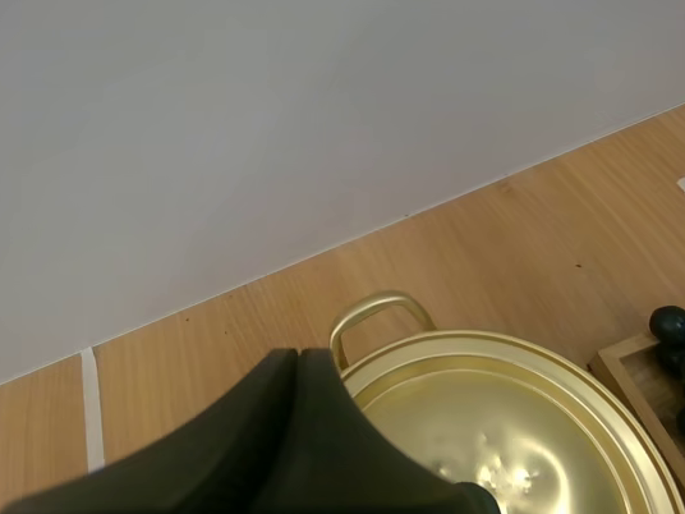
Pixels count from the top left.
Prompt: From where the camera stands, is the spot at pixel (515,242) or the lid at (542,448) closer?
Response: the lid at (542,448)

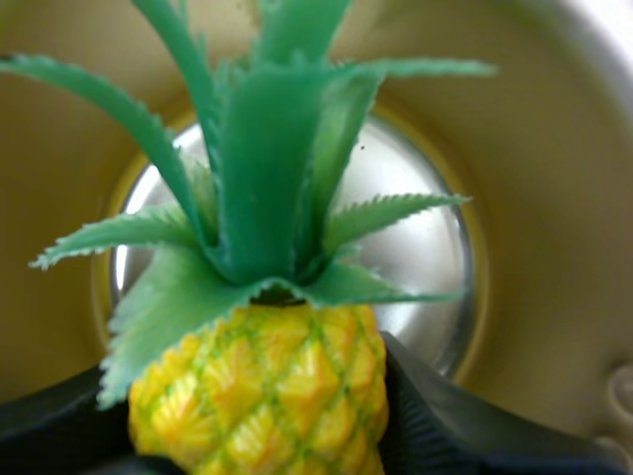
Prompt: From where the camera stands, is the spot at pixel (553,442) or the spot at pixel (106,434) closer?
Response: the spot at pixel (553,442)

